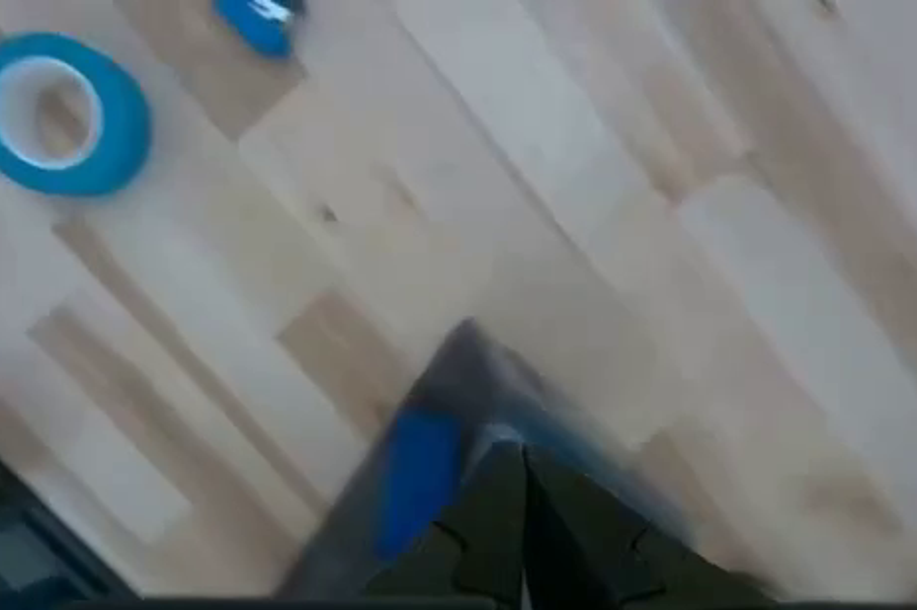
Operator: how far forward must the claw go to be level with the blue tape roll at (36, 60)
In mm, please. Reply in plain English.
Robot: Along the tool axis, the blue tape roll at (36, 60) sits beyond the tool tip by 181 mm.
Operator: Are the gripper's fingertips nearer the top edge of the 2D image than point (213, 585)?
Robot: Yes.
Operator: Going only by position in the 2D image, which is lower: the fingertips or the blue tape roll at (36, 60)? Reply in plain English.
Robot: In the 2D image, the fingertips appear lower than the blue tape roll at (36, 60).
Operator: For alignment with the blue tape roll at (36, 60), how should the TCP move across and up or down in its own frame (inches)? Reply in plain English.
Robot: The alignment correction needed for the blue tape roll at (36, 60) in gripper coordinates is 7.0 in to the left and 3.0 in up.
